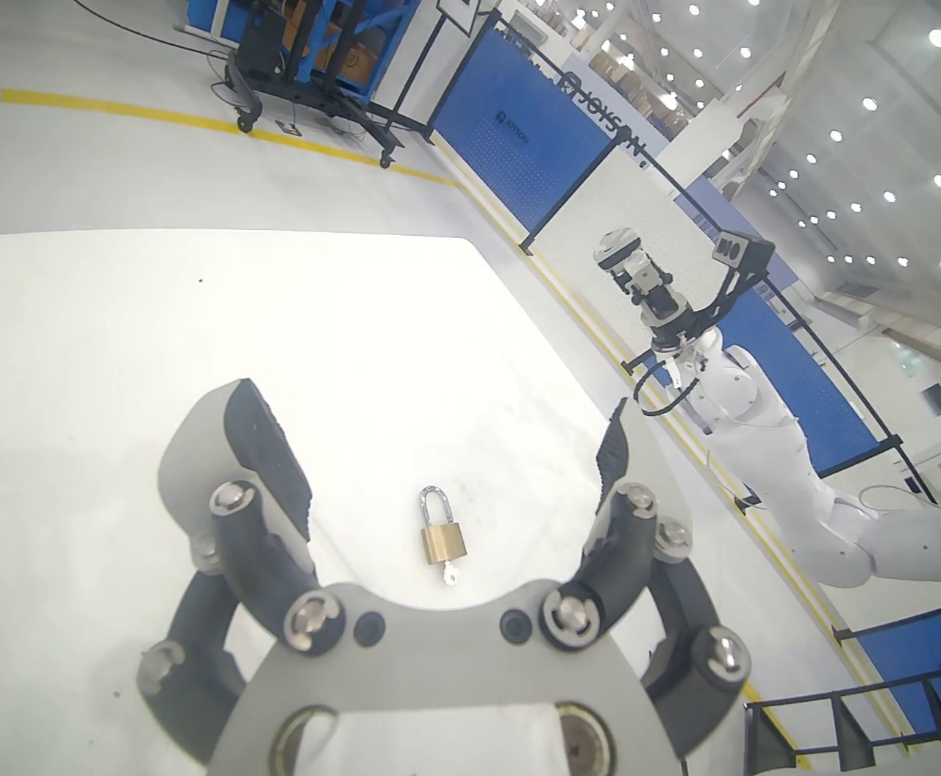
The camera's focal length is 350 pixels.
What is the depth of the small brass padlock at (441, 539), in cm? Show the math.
Physical size ≈ 9.9 cm
Edge pixels: (427, 486), (454, 583)
Apparent size = √((454 - 427)² + (583 - 486)²) = 101 px
Distance from the camera = focal length · physical size / apparent size = 350 · 9.9 / 101 = 34.3 cm
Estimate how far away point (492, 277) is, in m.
0.790
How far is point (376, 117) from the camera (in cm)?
269.6
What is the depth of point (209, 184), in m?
1.395
